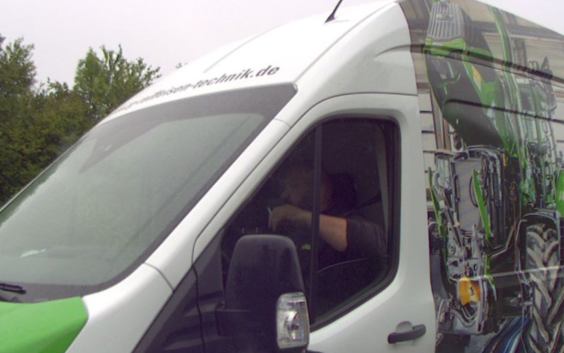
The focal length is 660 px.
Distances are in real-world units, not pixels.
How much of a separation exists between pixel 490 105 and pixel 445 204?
0.65 meters

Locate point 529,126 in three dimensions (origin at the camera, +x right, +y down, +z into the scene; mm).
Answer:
(1165, -219, 3311)

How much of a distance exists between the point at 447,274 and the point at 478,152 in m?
0.59

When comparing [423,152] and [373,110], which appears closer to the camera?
[373,110]

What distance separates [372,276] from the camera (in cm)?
277

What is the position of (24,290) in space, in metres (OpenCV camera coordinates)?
(-0.87, 0.37, 2.13)

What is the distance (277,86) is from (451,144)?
0.85 metres

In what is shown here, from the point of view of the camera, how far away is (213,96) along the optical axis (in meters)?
2.80

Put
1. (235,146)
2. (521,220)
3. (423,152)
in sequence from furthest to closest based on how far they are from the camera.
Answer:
1. (521,220)
2. (423,152)
3. (235,146)

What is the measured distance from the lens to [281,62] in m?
2.74

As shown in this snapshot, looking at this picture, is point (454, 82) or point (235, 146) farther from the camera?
point (454, 82)

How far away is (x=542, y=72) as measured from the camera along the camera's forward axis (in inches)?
142

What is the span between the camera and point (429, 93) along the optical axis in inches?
112

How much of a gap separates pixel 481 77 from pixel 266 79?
1093 mm

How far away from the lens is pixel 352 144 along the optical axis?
322cm

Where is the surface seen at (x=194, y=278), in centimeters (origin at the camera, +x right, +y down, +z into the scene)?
(-51, 56, 373)

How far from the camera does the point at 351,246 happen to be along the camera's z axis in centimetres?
258

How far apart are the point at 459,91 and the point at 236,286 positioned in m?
1.25

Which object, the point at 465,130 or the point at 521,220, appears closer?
the point at 465,130

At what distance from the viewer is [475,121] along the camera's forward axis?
120 inches

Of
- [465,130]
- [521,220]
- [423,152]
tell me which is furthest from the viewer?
[521,220]

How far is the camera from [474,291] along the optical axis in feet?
9.39

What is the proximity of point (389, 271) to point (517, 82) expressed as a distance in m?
1.25
